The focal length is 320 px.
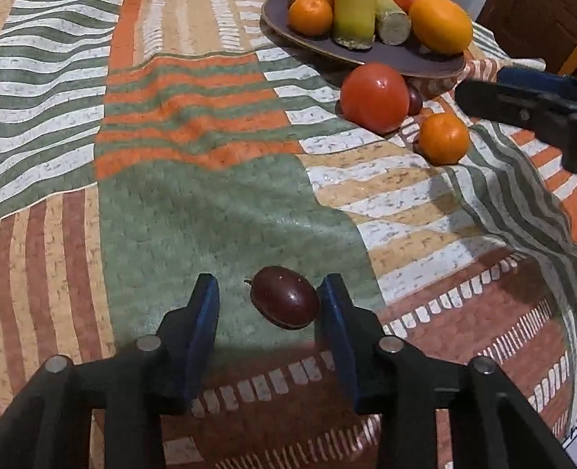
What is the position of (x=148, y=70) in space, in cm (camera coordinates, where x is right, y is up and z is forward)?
(-9.9, 11.4, 19.0)

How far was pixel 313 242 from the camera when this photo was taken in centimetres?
13.5

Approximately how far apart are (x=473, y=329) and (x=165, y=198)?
0.152 meters

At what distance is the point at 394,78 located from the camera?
0.177m

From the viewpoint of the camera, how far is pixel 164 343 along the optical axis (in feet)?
0.260

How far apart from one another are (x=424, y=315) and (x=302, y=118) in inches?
5.18

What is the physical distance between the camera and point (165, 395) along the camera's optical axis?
65 millimetres

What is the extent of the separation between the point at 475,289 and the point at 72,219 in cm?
19.4

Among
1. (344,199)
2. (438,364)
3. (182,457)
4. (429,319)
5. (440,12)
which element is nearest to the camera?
(438,364)

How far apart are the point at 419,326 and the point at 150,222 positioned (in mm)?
126

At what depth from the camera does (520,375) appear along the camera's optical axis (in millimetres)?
108

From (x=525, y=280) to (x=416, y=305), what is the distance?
6.7cm

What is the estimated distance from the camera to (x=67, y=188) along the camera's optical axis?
13.5 centimetres

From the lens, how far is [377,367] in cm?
7.3

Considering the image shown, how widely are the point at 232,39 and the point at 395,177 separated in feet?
0.555

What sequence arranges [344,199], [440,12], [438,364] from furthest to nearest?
[440,12] > [344,199] > [438,364]

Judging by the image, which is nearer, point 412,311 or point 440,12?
point 412,311

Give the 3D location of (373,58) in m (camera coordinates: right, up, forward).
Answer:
(0.072, 0.142, 0.229)

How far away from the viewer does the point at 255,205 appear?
0.466ft

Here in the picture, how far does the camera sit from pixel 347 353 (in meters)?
0.080

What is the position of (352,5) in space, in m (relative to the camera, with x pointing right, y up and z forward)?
(0.054, 0.180, 0.204)

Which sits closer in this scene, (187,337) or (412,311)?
(187,337)

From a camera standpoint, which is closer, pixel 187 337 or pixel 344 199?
pixel 187 337
